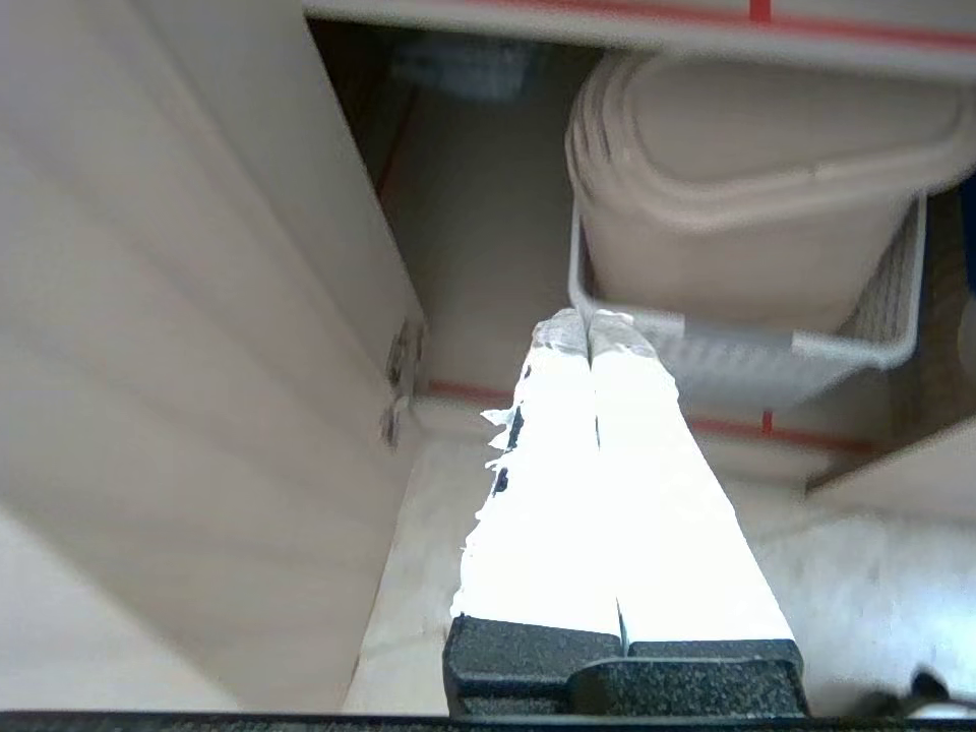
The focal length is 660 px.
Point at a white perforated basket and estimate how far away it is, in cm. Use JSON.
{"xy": [739, 364], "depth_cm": 54.0}
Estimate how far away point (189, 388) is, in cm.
28.8
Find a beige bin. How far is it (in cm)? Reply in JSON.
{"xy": [753, 169], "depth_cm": 38.7}
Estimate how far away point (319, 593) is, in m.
0.50
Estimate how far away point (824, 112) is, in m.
0.39
